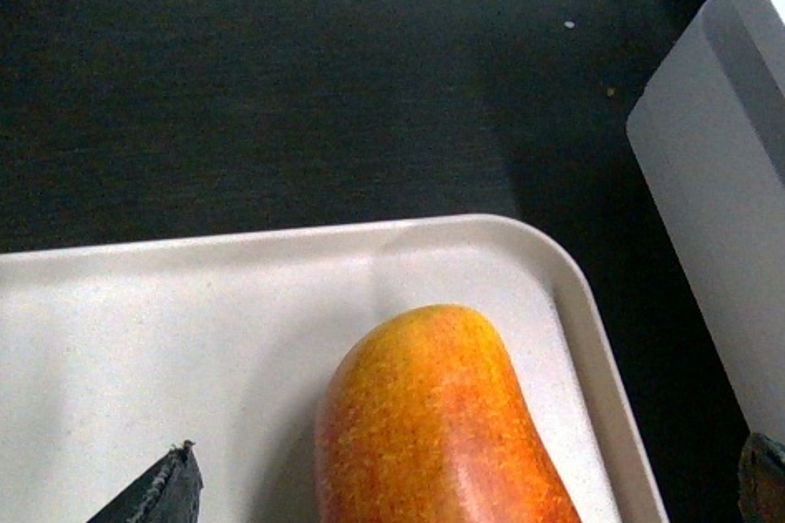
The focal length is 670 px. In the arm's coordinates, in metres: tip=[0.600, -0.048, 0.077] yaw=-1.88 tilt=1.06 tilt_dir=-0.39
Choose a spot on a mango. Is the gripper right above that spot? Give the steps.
Mango: pixel (450, 507)
Spot straight below the gripper: (435, 512)
Error right in the picture ≈ 0.003 m
Error up in the picture ≈ 0.001 m
Picture right, in the arm's axes = (cos(yaw), sin(yaw)) = (cos(-1.88), sin(-1.88)) = (-0.304, -0.953)
Picture up, in the arm's axes = (-sin(yaw), cos(yaw)) = (0.953, -0.304)
Move = error right × picture right + error up × picture up = 0.003 × (-0.304, -0.953) + 0.001 × (0.953, -0.304) = (0.000, -0.003) m
New position = tip + move = (0.600, -0.048) + (0.000, -0.003) = (0.600, -0.051) m
Length of the move = √(0.000² + (-0.003)²) = 0.003 m
Lined up (within 0.02 m)? 0.003 < 0.02, so yes
